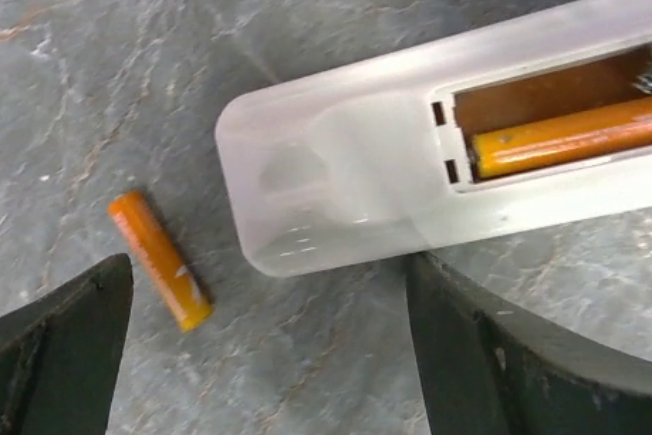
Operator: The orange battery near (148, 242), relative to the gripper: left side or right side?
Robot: left
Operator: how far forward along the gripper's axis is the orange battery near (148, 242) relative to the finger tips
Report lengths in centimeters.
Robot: 1.2
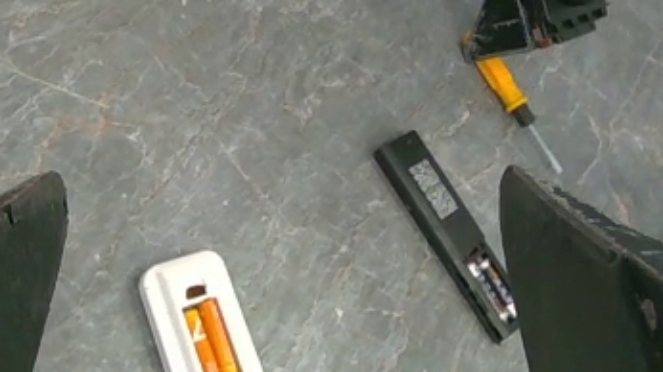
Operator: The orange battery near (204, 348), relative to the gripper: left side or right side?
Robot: left
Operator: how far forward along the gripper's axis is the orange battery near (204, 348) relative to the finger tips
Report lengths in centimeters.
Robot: 6.8
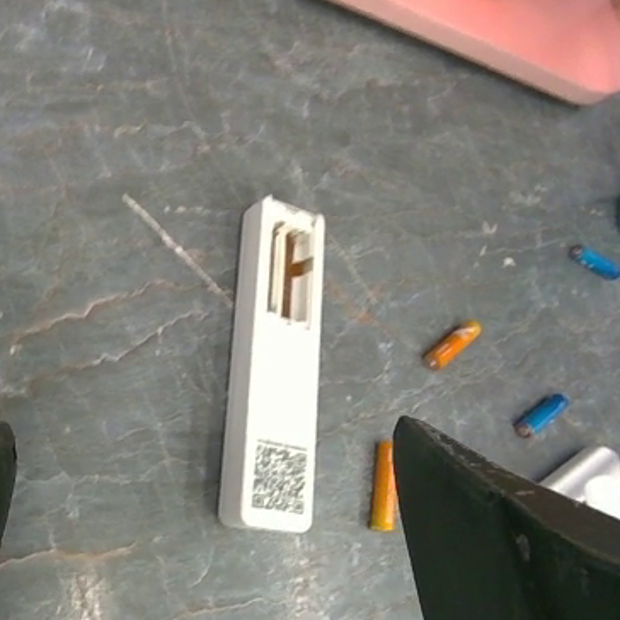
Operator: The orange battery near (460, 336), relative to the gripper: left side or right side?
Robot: right
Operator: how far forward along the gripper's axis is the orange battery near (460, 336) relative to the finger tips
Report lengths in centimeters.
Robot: 16.1
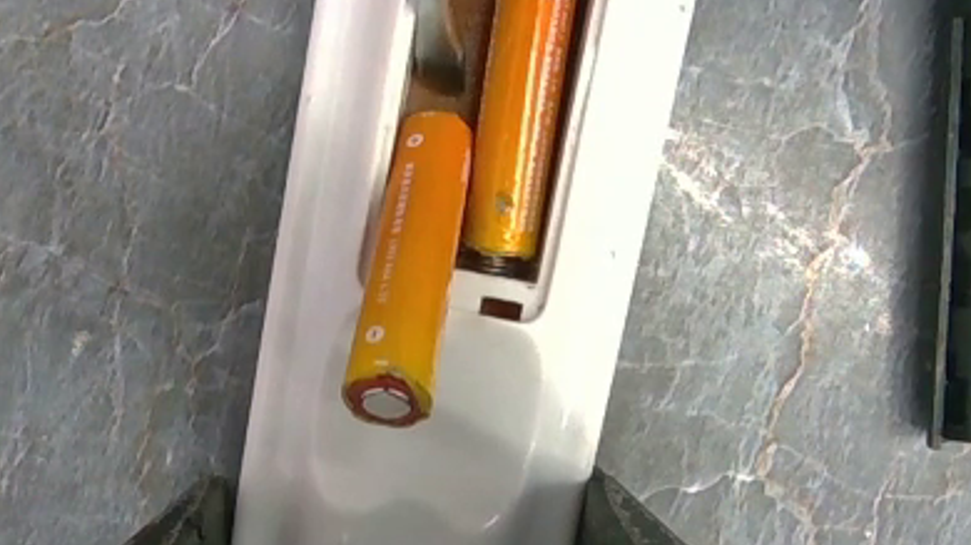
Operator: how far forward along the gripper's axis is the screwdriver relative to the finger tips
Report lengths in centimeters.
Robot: 2.9
